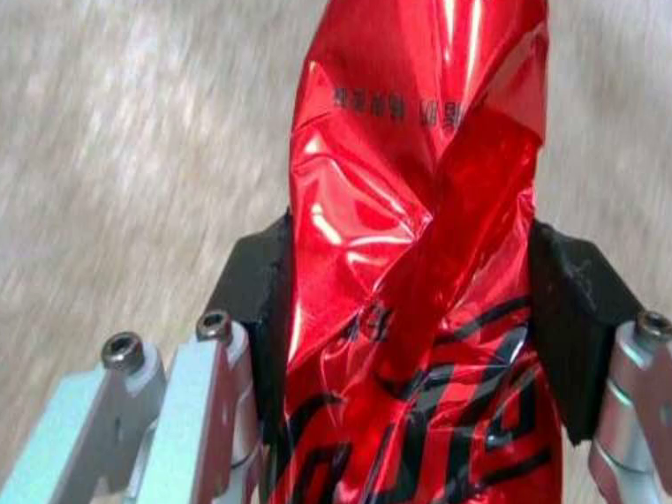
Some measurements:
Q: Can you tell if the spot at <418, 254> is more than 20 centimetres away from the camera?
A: no
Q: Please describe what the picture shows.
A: The picture shows a gripper holding a shiny red plastic or foil wrapper with black markings above a blurred, pale beige-grey surface.
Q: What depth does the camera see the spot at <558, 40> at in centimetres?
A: 26.4 centimetres
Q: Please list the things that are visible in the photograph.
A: A shiny wrapper, the two fingers of a gripper with metal linkages and bolts, and a blurred pale surface are visible.
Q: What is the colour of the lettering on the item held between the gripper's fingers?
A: The lettering is black.
